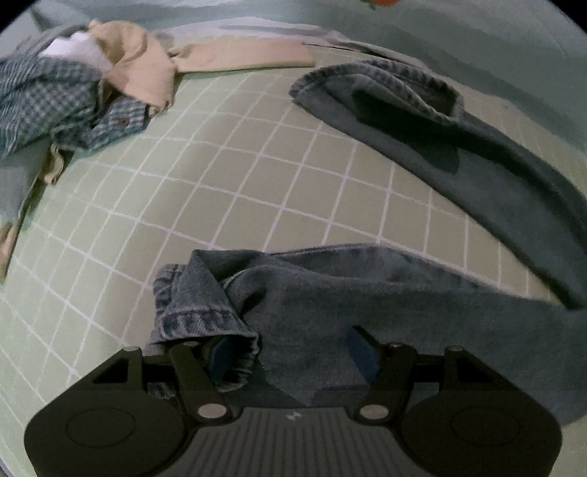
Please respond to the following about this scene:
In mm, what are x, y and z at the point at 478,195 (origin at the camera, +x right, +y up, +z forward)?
(170, 71, 205)

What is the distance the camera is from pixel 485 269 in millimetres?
184

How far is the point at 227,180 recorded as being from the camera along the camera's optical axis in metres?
0.213

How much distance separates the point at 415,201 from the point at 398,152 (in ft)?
0.174

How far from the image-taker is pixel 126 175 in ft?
0.725

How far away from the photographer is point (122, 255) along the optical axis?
192 millimetres

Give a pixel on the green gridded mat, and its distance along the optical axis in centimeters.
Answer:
[239, 176], 21.4 centimeters

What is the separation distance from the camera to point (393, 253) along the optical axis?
0.597 feet

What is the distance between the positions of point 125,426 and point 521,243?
0.289m

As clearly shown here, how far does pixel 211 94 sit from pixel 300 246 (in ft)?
0.720

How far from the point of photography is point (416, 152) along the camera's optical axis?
22.0cm

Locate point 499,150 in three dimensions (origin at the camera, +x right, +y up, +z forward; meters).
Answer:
(0.216, 0.127, 0.209)

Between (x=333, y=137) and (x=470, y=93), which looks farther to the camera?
(x=470, y=93)

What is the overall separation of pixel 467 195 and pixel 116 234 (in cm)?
30.7

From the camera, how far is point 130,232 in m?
0.199

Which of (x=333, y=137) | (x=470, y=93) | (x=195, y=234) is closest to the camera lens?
(x=195, y=234)

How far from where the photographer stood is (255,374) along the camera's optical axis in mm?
155

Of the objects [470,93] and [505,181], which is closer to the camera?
[505,181]
